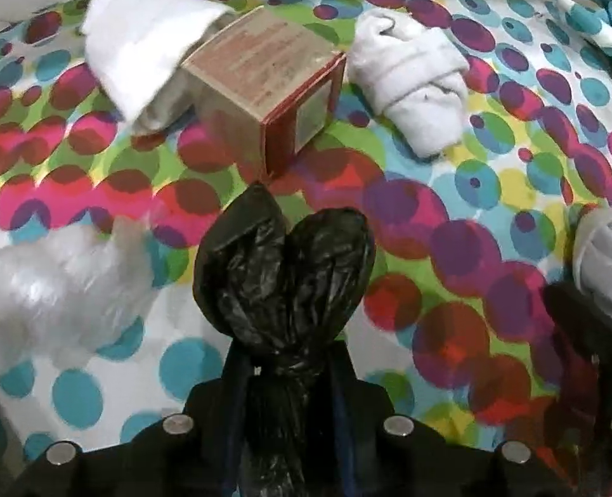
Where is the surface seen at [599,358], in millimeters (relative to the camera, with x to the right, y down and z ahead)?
(110, 41, 111)

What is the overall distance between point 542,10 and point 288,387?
299mm

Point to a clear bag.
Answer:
(59, 297)

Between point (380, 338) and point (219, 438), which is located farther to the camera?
point (380, 338)

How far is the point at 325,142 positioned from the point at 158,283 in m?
0.089

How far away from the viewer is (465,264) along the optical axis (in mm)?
150

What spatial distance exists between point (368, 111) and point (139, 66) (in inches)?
3.95

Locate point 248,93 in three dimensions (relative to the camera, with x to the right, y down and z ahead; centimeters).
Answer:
(-1.8, -4.9, 11.6)

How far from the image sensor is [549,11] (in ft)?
0.687

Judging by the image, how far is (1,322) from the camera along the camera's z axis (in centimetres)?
8.1

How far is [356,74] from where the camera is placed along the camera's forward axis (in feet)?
0.514

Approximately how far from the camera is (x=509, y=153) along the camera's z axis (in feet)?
0.548

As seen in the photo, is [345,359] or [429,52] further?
[429,52]

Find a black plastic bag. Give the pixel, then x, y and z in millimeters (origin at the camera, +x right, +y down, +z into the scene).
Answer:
(288, 316), at (-4, 17, 98)

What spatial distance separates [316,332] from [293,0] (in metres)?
0.184

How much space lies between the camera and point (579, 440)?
12.9 cm

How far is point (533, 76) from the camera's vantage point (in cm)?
18.5

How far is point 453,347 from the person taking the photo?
0.140m

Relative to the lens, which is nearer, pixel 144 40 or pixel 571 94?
pixel 144 40
